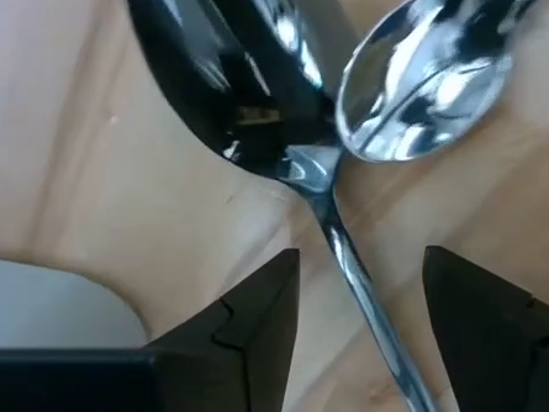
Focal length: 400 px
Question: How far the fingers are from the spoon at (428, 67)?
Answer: About 55 mm.

